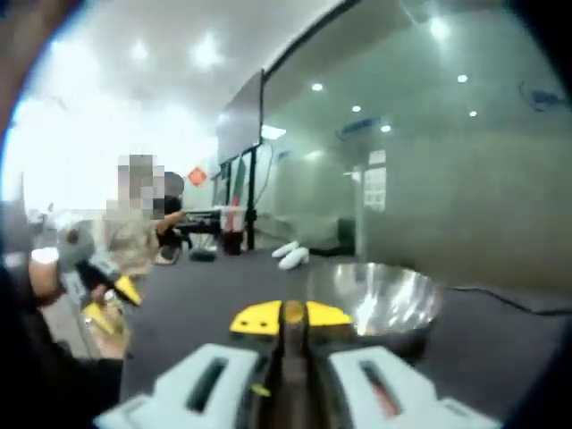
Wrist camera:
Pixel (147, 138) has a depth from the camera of two hundred thirty-two centimetres.
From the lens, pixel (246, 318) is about eight centimetres away.
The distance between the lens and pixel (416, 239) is fifty-two centimetres.
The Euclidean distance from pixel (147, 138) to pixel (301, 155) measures three hundred nine centimetres.
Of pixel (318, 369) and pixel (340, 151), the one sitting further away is pixel (340, 151).
